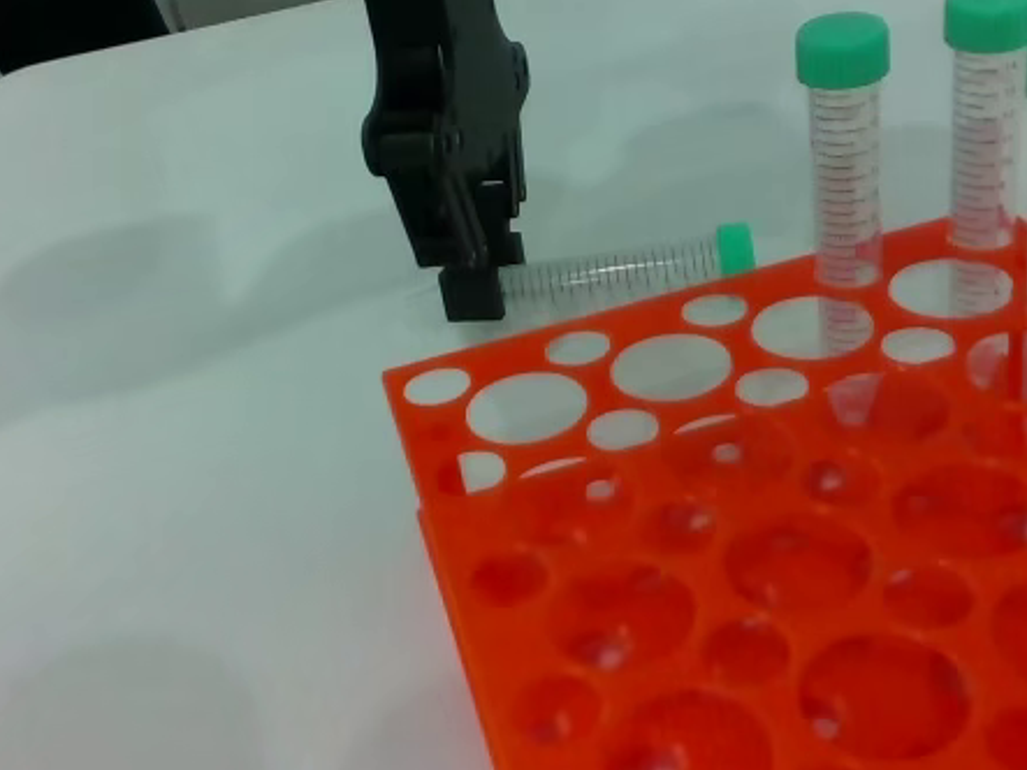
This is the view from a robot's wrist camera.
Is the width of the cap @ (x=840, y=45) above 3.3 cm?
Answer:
No.
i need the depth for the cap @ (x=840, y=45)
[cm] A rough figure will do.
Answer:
34 cm.
